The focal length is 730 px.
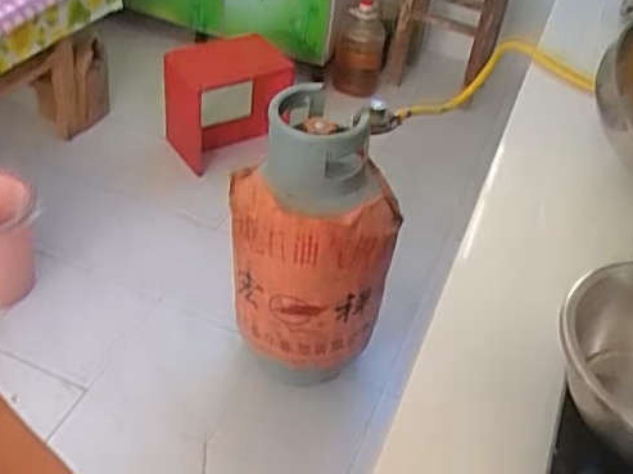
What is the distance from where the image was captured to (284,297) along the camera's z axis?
56.28 inches

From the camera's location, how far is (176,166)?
2220 mm

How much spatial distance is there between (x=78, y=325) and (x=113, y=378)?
0.185 m

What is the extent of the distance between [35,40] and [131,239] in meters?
0.579

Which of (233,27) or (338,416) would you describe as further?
(233,27)

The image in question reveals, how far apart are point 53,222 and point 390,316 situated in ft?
3.211

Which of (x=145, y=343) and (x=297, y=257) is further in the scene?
(x=145, y=343)

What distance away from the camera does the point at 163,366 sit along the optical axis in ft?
5.764

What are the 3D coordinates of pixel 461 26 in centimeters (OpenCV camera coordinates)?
(50.5, -73.3, 253.4)

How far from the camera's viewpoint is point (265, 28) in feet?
8.279

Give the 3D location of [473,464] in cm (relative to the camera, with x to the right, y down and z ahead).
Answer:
(15.2, 22.1, 71.6)

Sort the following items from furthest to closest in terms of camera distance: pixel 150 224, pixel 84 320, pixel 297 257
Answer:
1. pixel 150 224
2. pixel 84 320
3. pixel 297 257

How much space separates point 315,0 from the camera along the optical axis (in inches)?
97.00

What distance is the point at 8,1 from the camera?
1805mm

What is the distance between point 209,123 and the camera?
7.187ft

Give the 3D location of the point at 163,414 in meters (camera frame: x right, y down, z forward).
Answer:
(-0.349, 0.404, 1.678)

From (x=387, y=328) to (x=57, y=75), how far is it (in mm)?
1215

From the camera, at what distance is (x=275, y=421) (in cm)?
165.5

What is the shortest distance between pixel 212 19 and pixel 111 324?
1.237 m

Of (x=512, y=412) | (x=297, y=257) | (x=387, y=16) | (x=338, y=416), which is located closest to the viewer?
(x=512, y=412)

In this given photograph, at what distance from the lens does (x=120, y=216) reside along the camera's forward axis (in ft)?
6.873

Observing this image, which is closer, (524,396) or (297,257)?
(524,396)

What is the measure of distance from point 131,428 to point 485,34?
1749 mm
